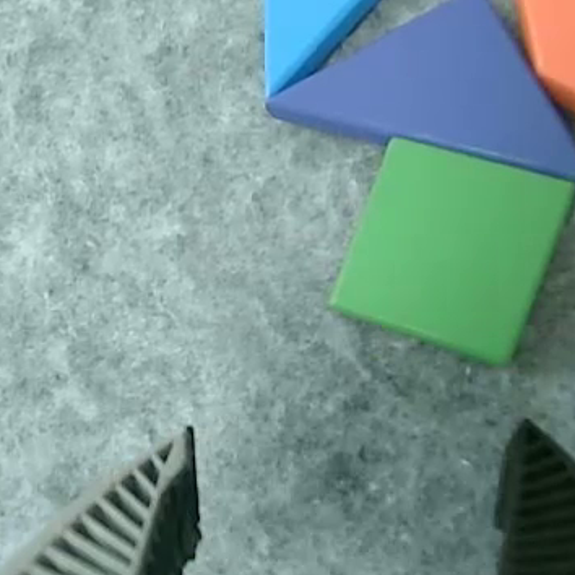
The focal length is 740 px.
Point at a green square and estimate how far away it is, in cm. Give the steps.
Position in the image: (453, 241)
Endpoints: (364, 216), (541, 276)
Size in pixels = sqrt((541 - 364)**2 + (276 - 216)**2) = 187 px
Real size ~ 3.0 cm
Depth = focal length * real size / size in pixels = 740 * 3.0 / 187 = 11.9 cm
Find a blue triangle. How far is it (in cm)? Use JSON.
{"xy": [447, 82], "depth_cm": 12.6}
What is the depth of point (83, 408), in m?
0.149
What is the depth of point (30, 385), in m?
0.152
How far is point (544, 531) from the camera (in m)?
0.093
